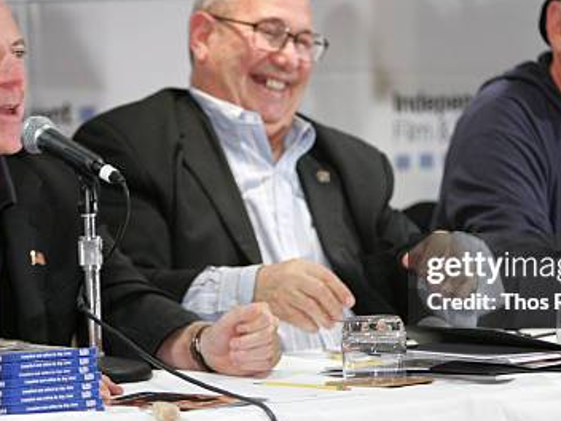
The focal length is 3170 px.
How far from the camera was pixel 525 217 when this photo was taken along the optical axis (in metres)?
7.40

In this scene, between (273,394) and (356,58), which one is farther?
(356,58)

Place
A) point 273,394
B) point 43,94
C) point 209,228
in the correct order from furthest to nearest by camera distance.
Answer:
point 43,94 > point 209,228 > point 273,394

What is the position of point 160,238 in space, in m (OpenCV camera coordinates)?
(-0.27, 0.06, 7.02)

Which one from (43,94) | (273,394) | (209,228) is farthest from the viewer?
(43,94)

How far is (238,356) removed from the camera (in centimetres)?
511

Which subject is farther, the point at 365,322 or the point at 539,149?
the point at 539,149

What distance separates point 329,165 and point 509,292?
2.16 metres

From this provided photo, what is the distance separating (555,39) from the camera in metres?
8.19

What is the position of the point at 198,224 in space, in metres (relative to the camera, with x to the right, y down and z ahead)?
(-0.18, 0.03, 7.12)

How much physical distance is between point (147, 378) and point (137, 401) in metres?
0.58

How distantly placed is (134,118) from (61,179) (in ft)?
3.99

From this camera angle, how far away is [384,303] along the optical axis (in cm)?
734

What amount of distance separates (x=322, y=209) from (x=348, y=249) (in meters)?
0.12

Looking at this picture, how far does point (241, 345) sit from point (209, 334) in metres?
0.21

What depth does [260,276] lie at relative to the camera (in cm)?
627

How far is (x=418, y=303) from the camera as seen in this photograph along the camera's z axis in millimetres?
5734

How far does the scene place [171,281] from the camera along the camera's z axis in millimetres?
6697

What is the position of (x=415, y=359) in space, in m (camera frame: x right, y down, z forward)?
(0.22, 0.24, 5.13)

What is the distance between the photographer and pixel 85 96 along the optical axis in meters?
8.99

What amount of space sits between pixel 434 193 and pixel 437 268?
170 inches

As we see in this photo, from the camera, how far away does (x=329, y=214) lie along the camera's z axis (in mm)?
7523

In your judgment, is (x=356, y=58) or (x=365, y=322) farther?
(x=356, y=58)
